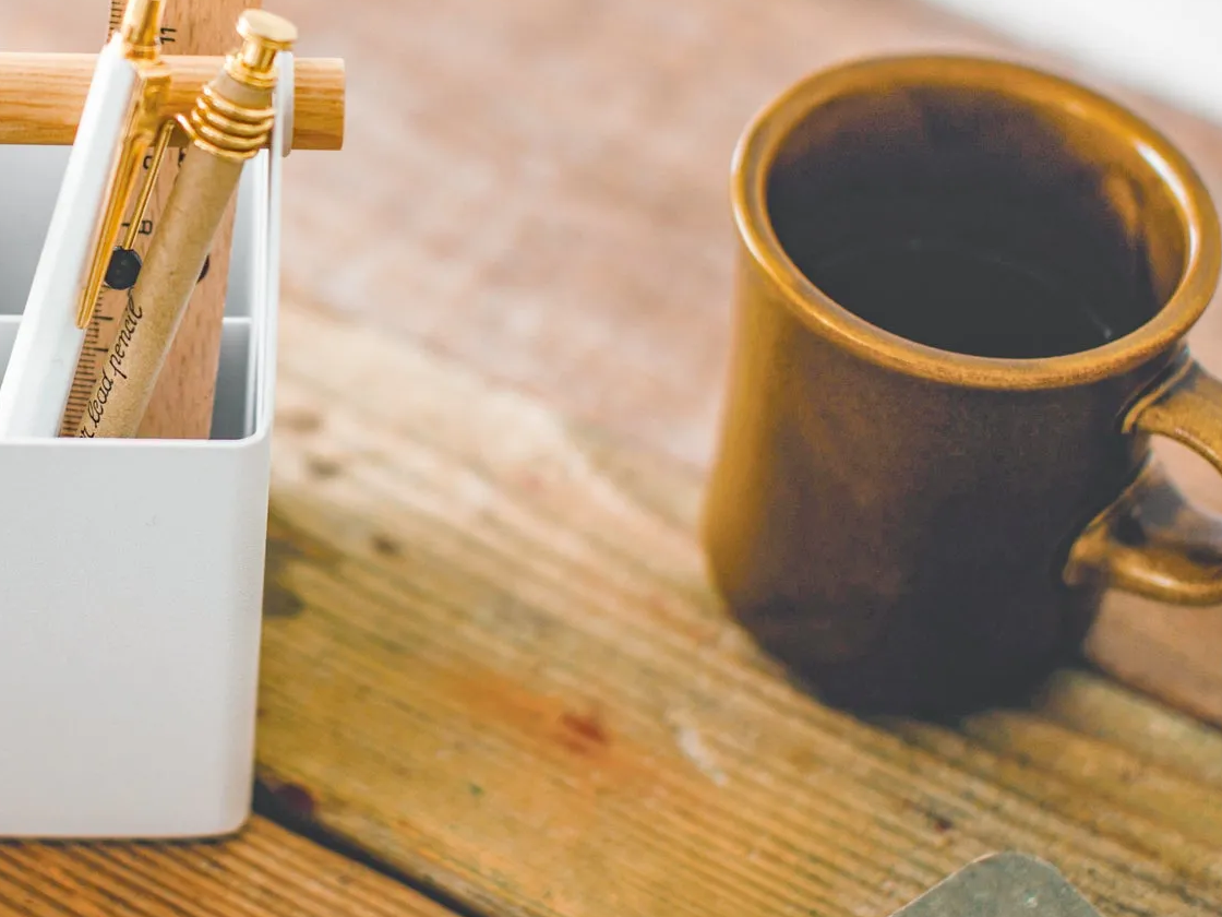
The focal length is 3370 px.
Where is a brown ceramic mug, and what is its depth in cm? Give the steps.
Pixel: (973, 385)
Edge pixels: (962, 55), (979, 704)
Span in the image = √((979 − 962)² + (704 − 55)²) = 649 px
True span ≈ 10.8 cm
Distance from the camera = focal length × true span ÷ span in the image = 3370 × 10.8 ÷ 649 = 56.1 cm
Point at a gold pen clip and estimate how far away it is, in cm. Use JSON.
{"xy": [132, 142], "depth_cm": 50.9}
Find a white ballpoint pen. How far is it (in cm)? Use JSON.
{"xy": [88, 217], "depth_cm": 50.6}
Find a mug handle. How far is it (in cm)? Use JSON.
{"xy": [1179, 526], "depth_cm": 55.8}
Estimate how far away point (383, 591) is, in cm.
60.6
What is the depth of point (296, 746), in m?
0.579
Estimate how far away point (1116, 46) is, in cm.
72.7
